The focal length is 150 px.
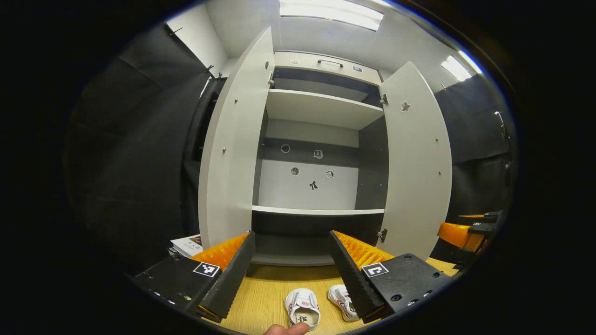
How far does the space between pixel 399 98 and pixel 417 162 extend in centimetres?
26.2

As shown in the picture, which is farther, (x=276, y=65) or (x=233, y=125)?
(x=276, y=65)

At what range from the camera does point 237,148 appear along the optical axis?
0.260 m

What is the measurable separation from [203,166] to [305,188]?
0.571 m

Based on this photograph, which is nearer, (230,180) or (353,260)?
(353,260)

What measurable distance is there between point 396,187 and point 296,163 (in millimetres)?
449

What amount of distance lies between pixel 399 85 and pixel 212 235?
67.8 cm

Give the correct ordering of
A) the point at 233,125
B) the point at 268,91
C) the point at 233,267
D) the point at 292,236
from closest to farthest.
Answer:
the point at 233,267 < the point at 233,125 < the point at 268,91 < the point at 292,236

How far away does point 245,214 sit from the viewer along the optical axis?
34.6cm

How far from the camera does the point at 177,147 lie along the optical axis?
637mm

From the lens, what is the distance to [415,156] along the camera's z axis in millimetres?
326

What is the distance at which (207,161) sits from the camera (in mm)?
157

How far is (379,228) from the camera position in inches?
17.31

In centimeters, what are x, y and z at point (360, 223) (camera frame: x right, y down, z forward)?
(28.9, 28.1, 59.3)

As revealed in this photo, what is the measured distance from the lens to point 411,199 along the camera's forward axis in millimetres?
325

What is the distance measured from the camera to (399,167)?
39.8 centimetres

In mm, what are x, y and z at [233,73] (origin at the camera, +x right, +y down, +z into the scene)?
(-99, -171, 173)

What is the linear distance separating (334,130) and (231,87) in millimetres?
623

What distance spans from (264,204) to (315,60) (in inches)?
31.52

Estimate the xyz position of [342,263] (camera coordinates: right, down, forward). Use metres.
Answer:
(0.037, 0.087, 0.094)

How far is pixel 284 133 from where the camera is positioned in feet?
2.304

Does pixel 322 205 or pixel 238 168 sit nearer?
pixel 238 168

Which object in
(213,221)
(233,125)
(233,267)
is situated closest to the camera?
(233,267)
